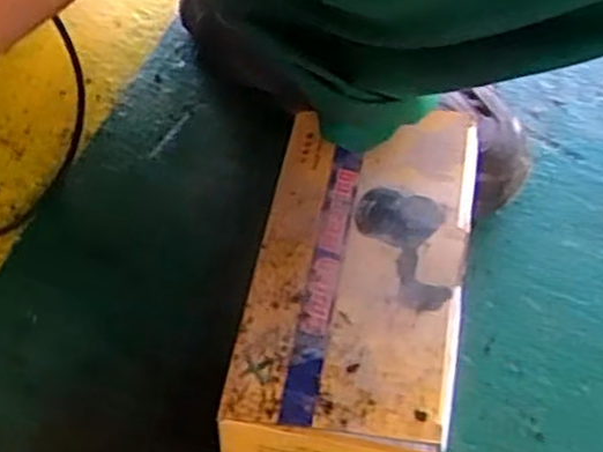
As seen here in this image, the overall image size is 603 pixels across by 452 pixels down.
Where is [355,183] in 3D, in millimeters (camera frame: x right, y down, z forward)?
(27, -21, 402)

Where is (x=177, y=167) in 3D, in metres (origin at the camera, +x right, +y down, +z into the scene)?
(-0.080, -0.038, 0.520)

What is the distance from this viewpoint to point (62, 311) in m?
0.46

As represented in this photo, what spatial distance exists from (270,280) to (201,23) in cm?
24.3

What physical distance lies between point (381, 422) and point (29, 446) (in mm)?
201

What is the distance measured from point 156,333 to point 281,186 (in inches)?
4.52

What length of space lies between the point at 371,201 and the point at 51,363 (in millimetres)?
201

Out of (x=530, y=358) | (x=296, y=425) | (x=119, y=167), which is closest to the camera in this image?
(x=296, y=425)

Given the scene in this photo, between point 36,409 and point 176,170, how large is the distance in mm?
172

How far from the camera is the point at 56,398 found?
436mm

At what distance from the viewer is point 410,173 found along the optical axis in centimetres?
39.5

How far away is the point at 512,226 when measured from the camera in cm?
50.9

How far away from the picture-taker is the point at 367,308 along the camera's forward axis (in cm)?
36.1

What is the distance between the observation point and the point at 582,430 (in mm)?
431

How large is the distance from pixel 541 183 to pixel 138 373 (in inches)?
10.98

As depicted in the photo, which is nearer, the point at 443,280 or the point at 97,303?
the point at 443,280

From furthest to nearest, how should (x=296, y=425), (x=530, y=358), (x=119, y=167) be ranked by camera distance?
(x=119, y=167)
(x=530, y=358)
(x=296, y=425)

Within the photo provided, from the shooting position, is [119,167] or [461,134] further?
[119,167]

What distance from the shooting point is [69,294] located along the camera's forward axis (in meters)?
0.47

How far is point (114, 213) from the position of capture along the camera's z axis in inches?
19.62

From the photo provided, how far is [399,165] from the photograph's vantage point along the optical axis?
0.40 metres

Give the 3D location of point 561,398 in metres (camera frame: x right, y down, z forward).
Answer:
(0.142, 0.094, 0.443)

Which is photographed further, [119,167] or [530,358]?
[119,167]
